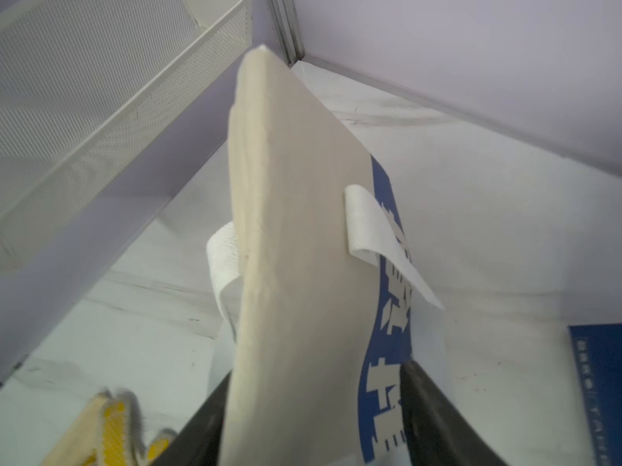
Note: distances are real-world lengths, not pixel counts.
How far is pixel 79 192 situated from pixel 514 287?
0.43 metres

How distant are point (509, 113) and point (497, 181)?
0.322 ft

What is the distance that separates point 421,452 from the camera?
7.6cm

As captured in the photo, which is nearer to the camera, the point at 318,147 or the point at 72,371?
the point at 318,147

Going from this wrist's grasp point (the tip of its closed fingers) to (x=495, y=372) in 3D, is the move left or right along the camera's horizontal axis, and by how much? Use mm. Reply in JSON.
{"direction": "right", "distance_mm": 174}

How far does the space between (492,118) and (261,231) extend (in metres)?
0.42

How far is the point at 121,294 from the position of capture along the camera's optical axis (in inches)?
14.79

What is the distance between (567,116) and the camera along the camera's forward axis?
0.971ft

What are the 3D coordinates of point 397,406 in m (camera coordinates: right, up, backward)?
(0.041, -0.076, -0.123)

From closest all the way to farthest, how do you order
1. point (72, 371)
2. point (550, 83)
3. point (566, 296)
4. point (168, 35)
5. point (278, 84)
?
point (278, 84) → point (566, 296) → point (550, 83) → point (168, 35) → point (72, 371)

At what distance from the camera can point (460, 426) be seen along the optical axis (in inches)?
2.49

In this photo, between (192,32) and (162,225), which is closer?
(192,32)

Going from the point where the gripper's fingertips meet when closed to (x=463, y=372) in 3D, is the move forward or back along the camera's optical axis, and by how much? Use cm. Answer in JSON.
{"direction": "forward", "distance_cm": 15.7}

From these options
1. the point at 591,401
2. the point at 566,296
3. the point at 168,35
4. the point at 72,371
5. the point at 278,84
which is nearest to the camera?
the point at 278,84

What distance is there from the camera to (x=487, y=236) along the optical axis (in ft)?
0.96

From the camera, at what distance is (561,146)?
0.31 m

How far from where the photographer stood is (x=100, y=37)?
0.932 ft

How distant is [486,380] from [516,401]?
27 mm

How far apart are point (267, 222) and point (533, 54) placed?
380mm

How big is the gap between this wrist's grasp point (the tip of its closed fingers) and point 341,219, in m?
0.05

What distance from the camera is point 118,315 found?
0.36m

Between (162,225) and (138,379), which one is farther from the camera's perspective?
(162,225)

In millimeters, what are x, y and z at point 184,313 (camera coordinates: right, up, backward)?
(-160, -96, -343)

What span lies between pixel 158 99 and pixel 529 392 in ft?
1.40

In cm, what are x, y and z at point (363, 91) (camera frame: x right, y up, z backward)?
(8.7, 21.6, -41.9)

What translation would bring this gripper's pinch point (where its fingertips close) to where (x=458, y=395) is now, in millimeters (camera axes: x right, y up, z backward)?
(138, -98, -152)

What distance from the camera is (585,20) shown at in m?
0.23
